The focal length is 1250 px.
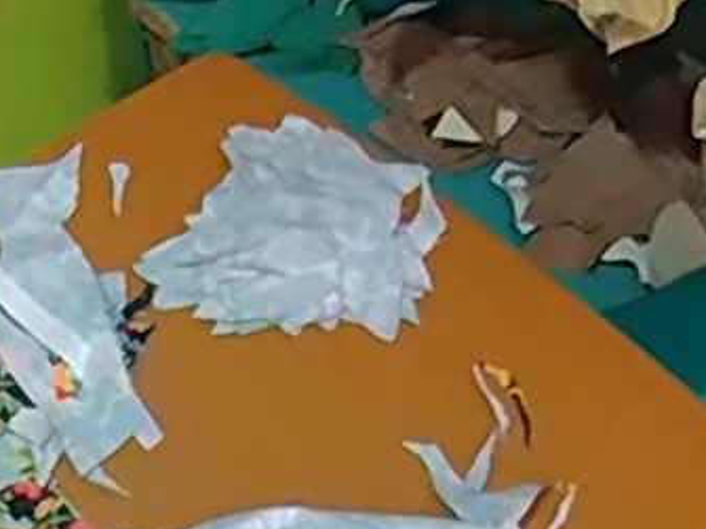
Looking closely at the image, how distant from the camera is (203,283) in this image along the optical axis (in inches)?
29.38

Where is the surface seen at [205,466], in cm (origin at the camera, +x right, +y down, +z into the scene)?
(-9.4, 12.8, 80.3)

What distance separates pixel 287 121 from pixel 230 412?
0.197 meters

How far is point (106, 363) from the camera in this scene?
716mm

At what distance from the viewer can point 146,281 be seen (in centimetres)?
75.2

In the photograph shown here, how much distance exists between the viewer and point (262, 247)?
758 mm

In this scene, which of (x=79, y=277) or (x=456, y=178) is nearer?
(x=79, y=277)

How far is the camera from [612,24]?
710mm

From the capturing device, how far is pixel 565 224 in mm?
931

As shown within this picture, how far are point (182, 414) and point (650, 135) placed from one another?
1.370 ft

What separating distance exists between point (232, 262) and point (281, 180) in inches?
2.81

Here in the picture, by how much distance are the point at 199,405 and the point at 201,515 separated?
0.264 feet

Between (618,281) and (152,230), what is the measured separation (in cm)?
34.3

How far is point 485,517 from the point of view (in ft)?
2.164

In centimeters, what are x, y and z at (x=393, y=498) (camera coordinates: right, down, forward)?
(2.5, 14.7, 80.4)

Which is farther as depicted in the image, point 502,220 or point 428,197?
point 502,220

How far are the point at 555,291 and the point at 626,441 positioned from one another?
0.321ft

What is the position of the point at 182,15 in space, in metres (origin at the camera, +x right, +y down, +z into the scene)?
(-0.144, -0.209, 1.030)

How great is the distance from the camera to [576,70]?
98.4 centimetres

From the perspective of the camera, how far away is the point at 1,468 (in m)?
0.669
